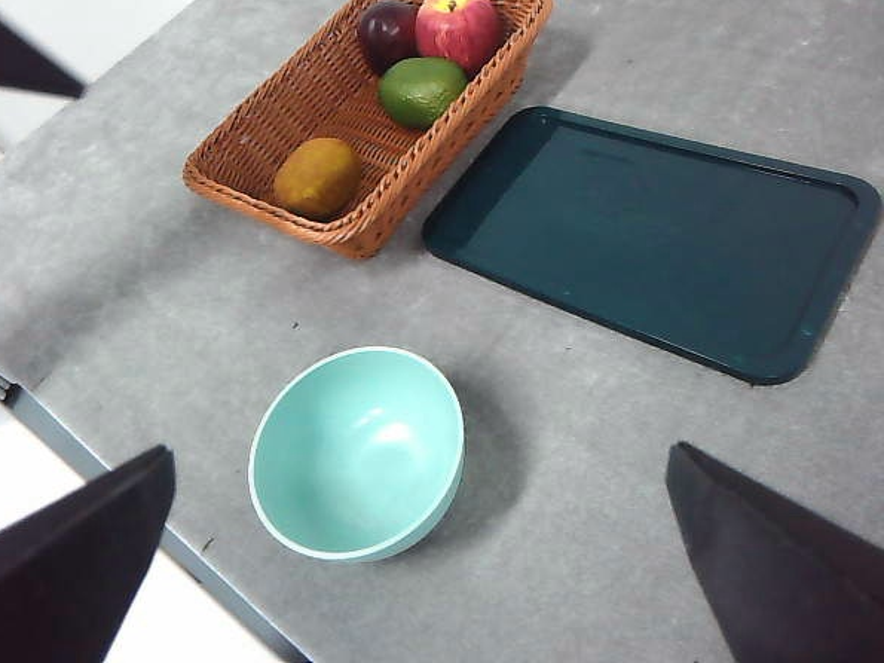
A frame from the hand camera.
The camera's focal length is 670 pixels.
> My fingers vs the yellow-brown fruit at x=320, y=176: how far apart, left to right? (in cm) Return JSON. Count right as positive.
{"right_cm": -7.5}
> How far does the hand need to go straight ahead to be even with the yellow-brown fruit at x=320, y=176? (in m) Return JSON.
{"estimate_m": 0.396}
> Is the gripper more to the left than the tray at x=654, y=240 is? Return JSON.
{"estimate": true}
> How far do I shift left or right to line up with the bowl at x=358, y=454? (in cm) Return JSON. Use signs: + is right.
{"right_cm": -3.8}
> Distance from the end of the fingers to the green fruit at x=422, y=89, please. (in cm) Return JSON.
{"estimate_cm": 43.6}
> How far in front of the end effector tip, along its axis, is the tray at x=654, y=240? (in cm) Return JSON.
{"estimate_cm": 32.2}
